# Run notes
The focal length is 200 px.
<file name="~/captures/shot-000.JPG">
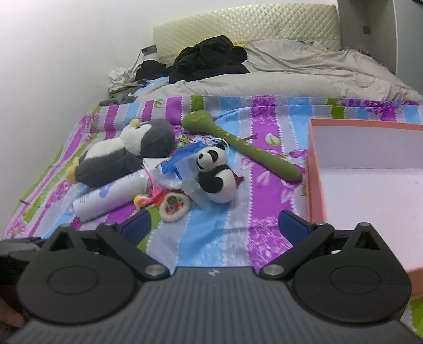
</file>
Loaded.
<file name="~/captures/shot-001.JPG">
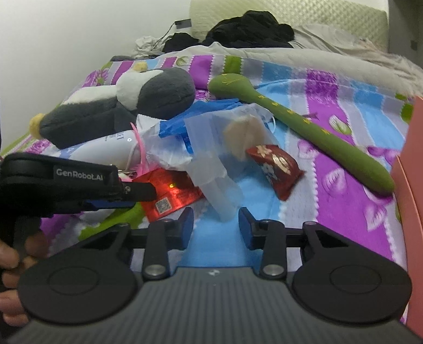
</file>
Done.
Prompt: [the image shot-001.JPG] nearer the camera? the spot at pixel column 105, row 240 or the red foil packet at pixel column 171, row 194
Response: Going with the spot at pixel column 105, row 240.

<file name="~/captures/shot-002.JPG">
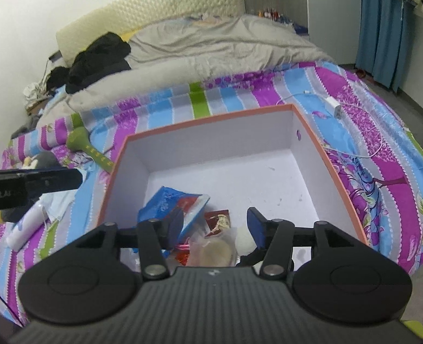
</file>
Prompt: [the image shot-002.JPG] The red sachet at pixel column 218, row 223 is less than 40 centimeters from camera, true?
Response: Yes

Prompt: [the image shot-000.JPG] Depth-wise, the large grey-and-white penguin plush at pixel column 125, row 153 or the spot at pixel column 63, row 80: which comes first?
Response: Pretty sure it's the large grey-and-white penguin plush at pixel column 125, row 153.

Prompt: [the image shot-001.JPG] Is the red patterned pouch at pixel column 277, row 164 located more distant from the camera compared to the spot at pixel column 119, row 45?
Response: No

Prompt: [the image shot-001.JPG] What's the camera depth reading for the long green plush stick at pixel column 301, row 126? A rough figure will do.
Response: The camera is 27 centimeters from the long green plush stick at pixel column 301, row 126.

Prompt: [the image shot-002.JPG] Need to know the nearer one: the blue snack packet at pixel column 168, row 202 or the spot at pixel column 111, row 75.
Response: That's the blue snack packet at pixel column 168, row 202.

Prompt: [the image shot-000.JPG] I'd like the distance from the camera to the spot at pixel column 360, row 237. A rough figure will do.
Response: Approximately 7 centimeters.

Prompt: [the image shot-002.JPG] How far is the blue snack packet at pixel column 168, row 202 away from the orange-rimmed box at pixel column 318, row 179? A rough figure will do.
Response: 24 centimeters or so.

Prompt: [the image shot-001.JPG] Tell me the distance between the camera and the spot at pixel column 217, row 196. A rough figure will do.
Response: I'd say 18 centimeters.

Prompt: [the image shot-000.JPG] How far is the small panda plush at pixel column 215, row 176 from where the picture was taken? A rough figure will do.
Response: Close to 34 centimeters.

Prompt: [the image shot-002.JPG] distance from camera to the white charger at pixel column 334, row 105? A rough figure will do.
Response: About 44 centimeters.

